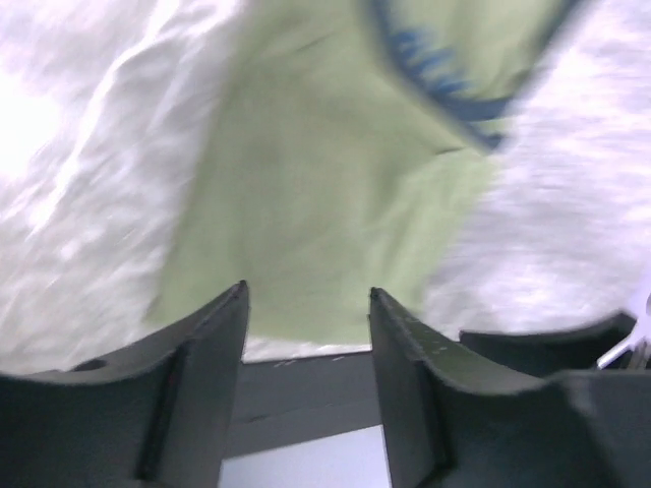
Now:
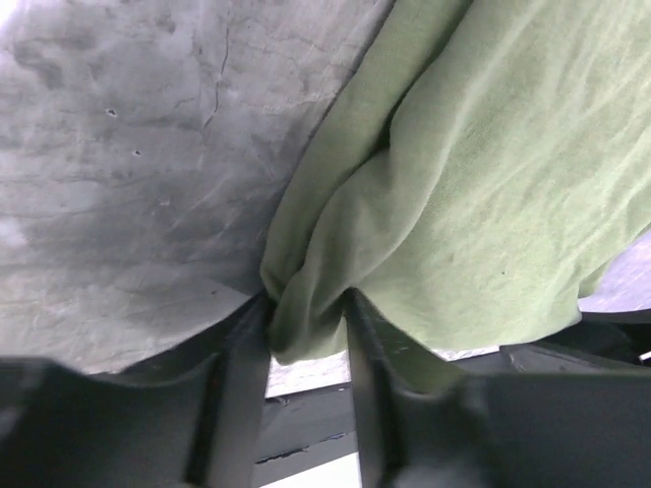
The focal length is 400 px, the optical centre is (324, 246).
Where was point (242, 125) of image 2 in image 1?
[154, 197]
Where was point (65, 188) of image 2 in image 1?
[87, 230]
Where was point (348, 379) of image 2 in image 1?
[281, 356]
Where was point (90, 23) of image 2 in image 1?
[91, 172]
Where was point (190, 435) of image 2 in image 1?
on the gripper
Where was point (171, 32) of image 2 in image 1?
[118, 169]
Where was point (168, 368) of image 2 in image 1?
on the gripper
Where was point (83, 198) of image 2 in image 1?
[94, 234]
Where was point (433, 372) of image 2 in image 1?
on the gripper
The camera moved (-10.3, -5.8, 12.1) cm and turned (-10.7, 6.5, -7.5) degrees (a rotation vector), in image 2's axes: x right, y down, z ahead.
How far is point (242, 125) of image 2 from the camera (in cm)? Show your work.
Match in image 1: (154, 197)
Lens distortion: small
With the camera's turn undone = (154, 197) rotated by (10.7, -6.5, 7.5) degrees = (101, 85)
Parallax in x = 101 − 242 = -141 px
Pixels from centre = 101 − 324 = -223 px
Depth = (focal length × move right − pixels from centre × move ahead) / parallax = (400 × (-10.3) − (-223) × 12.1) / (-141) = (-4120 − (-2698.3)) / (-141) = -1421.7 / (-141) = 10.1 cm
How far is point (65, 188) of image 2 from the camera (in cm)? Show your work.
Match in image 1: (87, 230)
Lens distortion: small
With the camera's turn undone = (87, 230) rotated by (10.7, -6.5, 7.5) degrees = (21, 111)
Parallax in y = 111 − 188 = -77 px
Pixels from centre = 111 − 246 = -135 px
Depth = (focal length × move down − pixels from centre × move ahead) / parallax = (400 × (-5.8) − (-135) × 12.1) / (-77) = (-2320 − (-1633.5)) / (-77) = -686.5 / (-77) = 8.9 cm
